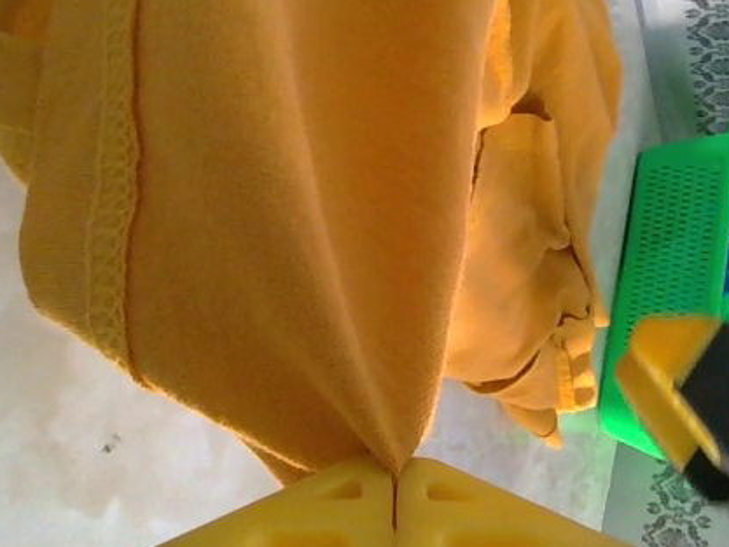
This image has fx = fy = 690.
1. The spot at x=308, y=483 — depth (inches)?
3.3
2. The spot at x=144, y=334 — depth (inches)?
4.0
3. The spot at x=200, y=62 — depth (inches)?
4.0
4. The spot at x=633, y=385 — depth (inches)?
14.8
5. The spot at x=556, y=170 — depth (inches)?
13.6
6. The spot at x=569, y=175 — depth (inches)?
14.2
